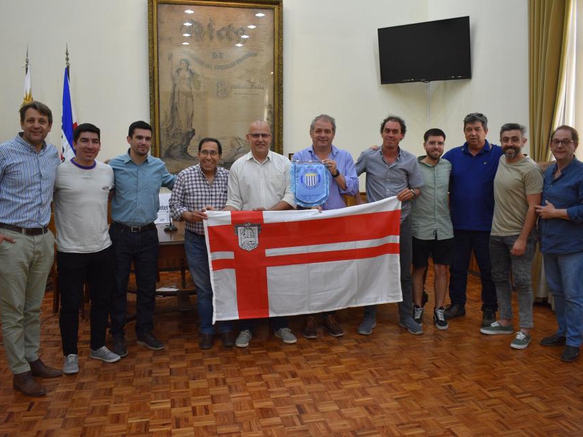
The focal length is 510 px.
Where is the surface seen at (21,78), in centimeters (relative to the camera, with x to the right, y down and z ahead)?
(-283, -146, 530)

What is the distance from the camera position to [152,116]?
5.55 metres

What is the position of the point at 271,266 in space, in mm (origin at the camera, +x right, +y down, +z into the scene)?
(-130, 312, 3328)

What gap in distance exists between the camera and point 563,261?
3.16 m

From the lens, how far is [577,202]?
10.1 ft

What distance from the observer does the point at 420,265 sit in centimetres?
368

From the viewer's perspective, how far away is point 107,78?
18.1 feet

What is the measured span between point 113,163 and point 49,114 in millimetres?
497

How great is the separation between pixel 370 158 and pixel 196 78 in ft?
9.40

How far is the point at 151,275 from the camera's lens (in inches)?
127

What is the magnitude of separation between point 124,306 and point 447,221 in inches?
88.5

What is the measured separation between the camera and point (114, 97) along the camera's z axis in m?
5.55

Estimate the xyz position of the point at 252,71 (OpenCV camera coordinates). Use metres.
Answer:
(-0.44, -1.67, 5.75)

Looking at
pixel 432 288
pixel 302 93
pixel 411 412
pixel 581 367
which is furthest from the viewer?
pixel 302 93

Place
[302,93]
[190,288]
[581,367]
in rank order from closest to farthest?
[581,367], [190,288], [302,93]

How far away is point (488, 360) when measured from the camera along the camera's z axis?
3.10m

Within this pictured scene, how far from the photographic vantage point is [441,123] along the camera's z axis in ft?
20.0

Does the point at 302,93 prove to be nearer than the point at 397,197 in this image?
No

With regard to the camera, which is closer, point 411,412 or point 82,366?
point 411,412

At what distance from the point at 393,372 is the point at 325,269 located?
812 millimetres

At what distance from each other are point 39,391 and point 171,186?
1.42 metres

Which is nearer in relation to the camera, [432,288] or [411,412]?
[411,412]

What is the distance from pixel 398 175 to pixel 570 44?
6.41ft
